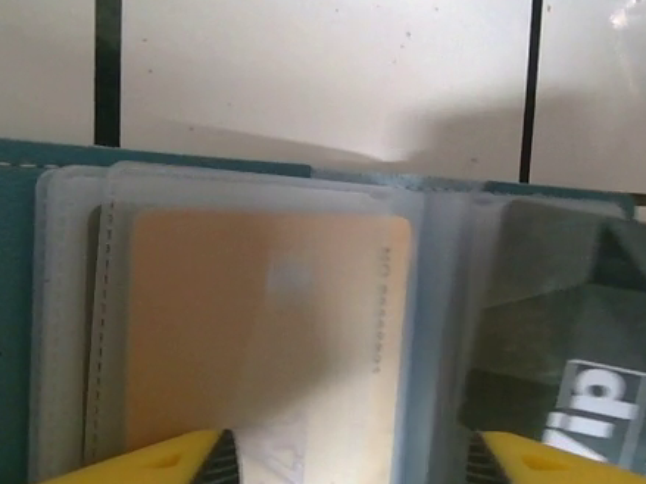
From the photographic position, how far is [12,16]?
0.274ft

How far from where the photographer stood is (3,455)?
3.27 inches

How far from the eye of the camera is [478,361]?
0.372 feet

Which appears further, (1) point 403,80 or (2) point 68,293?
(1) point 403,80

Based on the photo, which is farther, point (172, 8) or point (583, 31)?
point (583, 31)

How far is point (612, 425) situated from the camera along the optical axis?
0.353 ft

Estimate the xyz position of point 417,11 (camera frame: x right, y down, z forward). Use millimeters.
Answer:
(20, -48, 121)

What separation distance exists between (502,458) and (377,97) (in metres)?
0.07

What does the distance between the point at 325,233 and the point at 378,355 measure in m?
0.03

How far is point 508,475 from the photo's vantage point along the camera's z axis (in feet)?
0.25

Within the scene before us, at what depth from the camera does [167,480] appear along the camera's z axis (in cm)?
7.5

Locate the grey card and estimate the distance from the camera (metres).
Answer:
[612,331], 0.104 metres

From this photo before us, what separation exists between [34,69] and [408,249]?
70mm

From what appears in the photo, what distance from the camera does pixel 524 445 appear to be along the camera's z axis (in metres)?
0.08

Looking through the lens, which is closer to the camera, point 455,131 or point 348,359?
point 348,359

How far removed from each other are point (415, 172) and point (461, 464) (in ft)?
0.20

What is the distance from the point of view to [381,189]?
11.0cm

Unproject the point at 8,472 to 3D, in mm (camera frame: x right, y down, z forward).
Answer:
(-45, 33, 84)
